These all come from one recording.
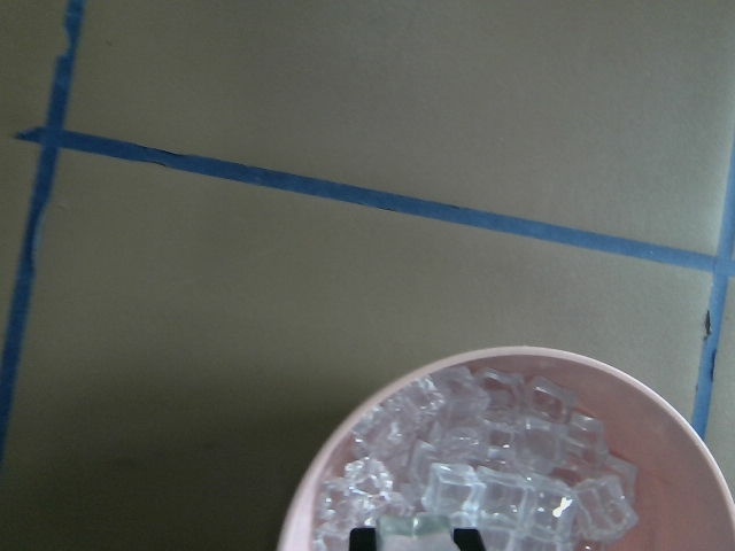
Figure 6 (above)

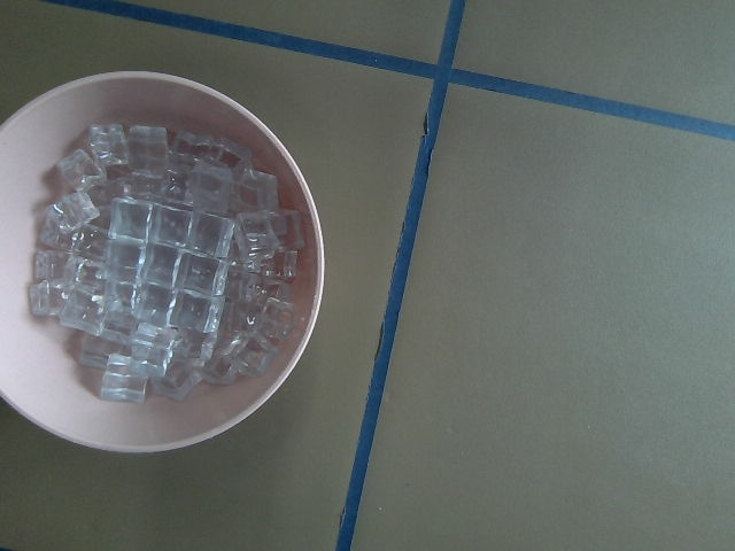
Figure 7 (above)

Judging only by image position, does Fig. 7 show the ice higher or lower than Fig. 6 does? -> higher
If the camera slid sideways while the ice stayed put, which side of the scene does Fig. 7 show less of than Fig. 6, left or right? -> left
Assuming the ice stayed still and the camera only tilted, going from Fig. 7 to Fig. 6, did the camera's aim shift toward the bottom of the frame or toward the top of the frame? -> toward the top of the frame
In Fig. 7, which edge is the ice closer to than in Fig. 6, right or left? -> left
